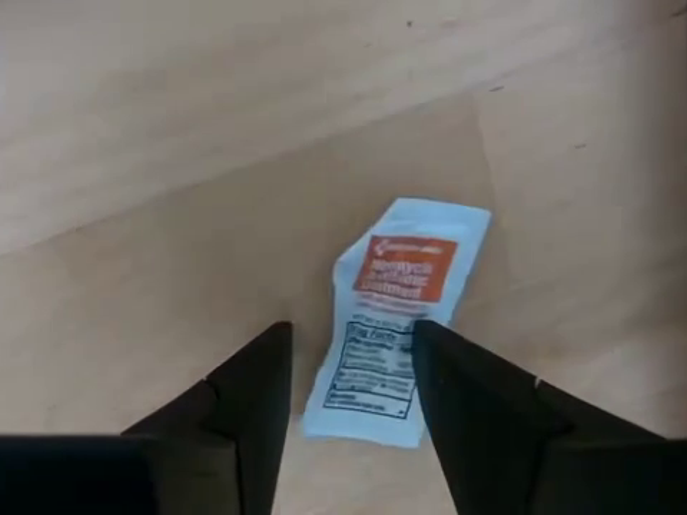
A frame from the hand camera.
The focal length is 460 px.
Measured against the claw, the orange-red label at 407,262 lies right.
